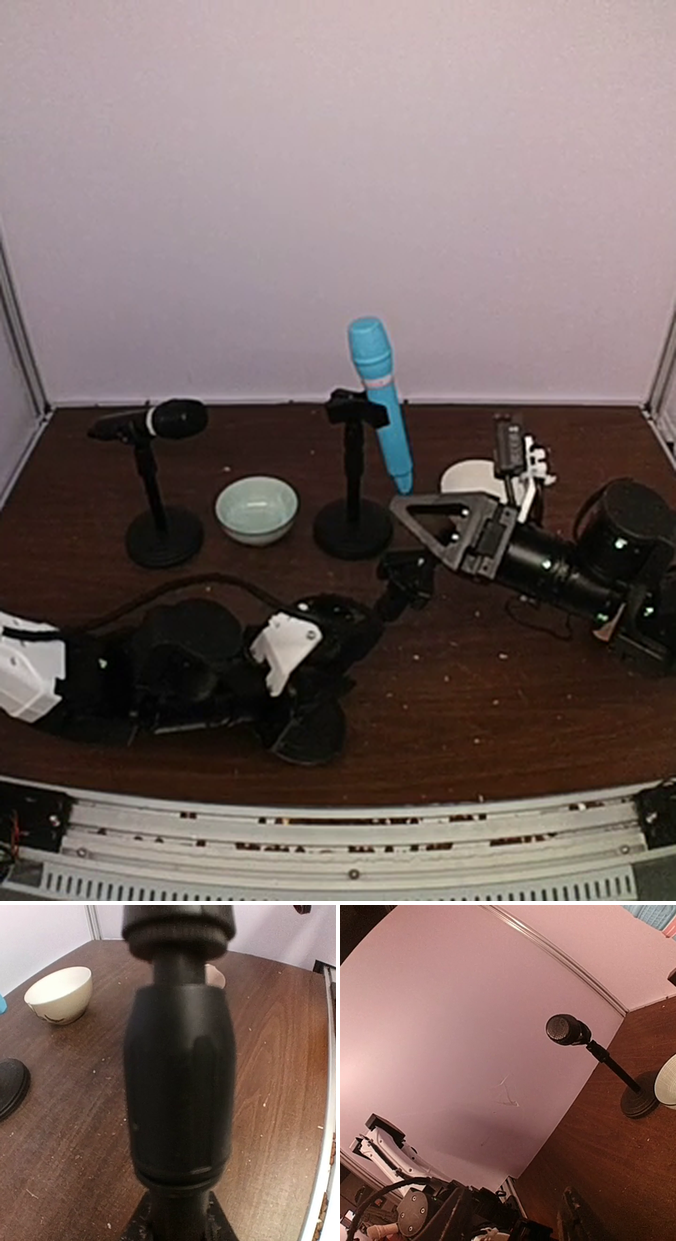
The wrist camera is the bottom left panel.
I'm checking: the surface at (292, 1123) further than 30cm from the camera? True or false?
False
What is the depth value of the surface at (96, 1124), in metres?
0.238m
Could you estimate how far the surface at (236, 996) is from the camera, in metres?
0.375m
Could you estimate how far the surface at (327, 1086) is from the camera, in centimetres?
24.3cm
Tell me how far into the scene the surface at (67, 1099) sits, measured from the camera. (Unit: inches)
10.3in
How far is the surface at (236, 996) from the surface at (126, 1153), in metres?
0.305m
